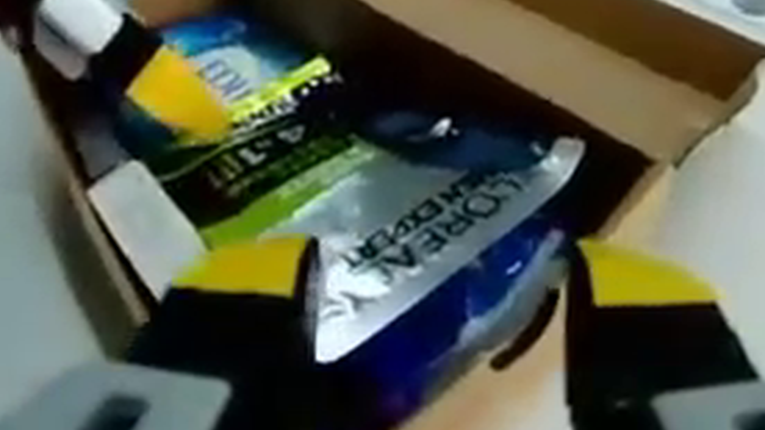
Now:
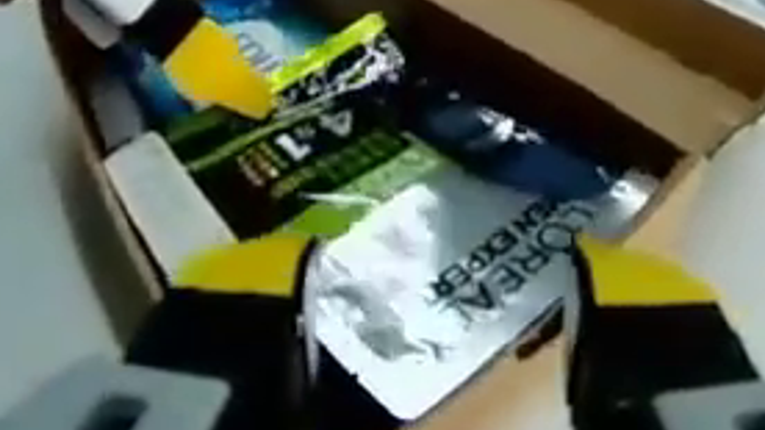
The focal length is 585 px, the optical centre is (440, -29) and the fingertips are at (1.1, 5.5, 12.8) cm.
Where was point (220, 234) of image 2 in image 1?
[199, 252]
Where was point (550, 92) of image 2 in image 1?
[516, 107]
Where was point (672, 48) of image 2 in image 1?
[641, 55]
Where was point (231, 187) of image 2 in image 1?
[209, 211]
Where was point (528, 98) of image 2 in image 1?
[494, 112]
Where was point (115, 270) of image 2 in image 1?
[101, 296]
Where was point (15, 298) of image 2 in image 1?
[5, 324]
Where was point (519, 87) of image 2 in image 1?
[486, 102]
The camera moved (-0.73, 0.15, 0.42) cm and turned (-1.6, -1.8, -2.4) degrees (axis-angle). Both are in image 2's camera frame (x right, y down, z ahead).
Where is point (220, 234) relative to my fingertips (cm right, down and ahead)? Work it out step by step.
Match in image 1: (199, 252)
Lens distortion: too large to triangulate
Depth ≈ 16.8 cm
Right of the camera ≈ -7.2 cm
Down from the camera ≈ 8.6 cm
From the fingertips = (right, down, depth) - fingertips = (-7.2, 8.6, 16.8) - (1.1, 5.5, 12.8) = (-8.3, 3.1, 4.0) cm
Is that point where the fingertips would close? no
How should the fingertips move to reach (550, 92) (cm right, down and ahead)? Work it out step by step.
Match in image 1: (516, 107)
Lens distortion: small
With the camera's turn undone = (516, 107) rotated by (1.6, 1.8, 2.4) degrees = (529, 94)
Shift in x = 529 - 550 = -21 px
Pixels from centre = 529 - 440 = 89 px
Depth = (focal length × move right - pixels from centre × move ahead) / shift = (585 × (-0.73) - 89 × 0.42) / (-21) = (-427.05 - 37.38) / (-21) = -464.43 / (-21) = 22.1 cm
Right of the camera ≈ 4.3 cm
Down from the camera ≈ 4.7 cm
From the fingertips = (right, down, depth) - fingertips = (4.3, 4.7, 22.1) - (1.1, 5.5, 12.8) = (3.2, -0.8, 9.3) cm
Is that point where the fingertips would close? no
